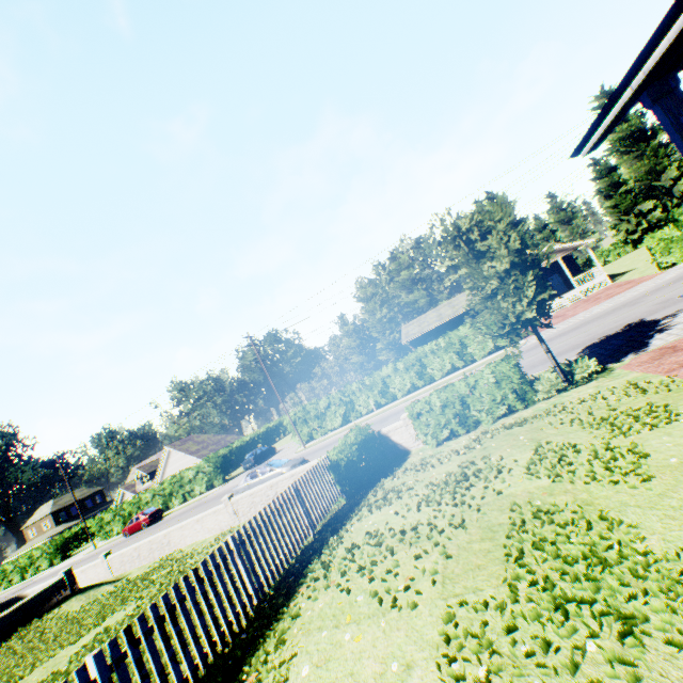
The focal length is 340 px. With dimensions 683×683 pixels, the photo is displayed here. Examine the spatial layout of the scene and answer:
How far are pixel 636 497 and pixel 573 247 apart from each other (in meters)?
36.2

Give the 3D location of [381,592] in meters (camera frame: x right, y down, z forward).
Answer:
(0.51, 3.21, 4.36)

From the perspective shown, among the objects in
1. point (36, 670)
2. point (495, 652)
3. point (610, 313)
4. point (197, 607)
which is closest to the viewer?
point (495, 652)

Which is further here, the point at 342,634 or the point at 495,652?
the point at 342,634

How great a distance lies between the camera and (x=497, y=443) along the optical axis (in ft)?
26.5

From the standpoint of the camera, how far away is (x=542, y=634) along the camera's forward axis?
279cm

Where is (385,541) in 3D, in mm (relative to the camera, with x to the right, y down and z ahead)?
(743, 3358, 5730)

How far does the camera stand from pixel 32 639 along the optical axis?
13.2 metres

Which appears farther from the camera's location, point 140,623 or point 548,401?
point 548,401

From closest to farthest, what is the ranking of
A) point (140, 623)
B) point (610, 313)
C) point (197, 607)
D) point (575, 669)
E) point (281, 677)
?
point (575, 669) < point (281, 677) < point (140, 623) < point (197, 607) < point (610, 313)

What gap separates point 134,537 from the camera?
1287 inches

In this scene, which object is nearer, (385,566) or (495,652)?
(495,652)

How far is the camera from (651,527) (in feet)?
12.3

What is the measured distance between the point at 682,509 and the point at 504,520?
1873mm

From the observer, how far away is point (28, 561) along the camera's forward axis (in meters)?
48.4

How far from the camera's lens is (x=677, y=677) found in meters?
2.36

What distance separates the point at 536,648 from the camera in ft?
8.87

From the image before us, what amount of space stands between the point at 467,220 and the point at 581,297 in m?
28.7

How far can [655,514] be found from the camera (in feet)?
12.8

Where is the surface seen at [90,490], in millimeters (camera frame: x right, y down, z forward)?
(-54413, 32232, 73938)

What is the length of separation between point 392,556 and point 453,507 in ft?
4.49

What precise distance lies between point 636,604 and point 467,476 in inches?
149

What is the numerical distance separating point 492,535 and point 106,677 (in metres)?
4.74
